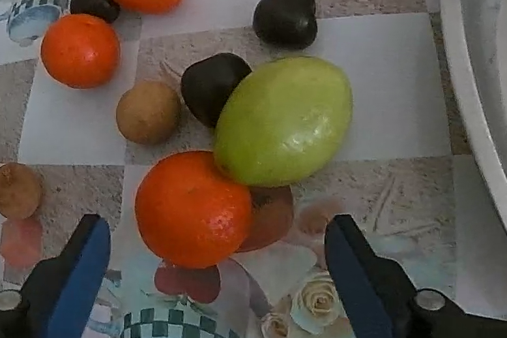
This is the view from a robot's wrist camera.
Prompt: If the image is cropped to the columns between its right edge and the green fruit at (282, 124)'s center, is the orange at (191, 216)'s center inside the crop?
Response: no

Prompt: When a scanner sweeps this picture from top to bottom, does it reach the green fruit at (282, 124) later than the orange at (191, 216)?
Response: no

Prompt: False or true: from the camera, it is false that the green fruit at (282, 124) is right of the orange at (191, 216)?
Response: false

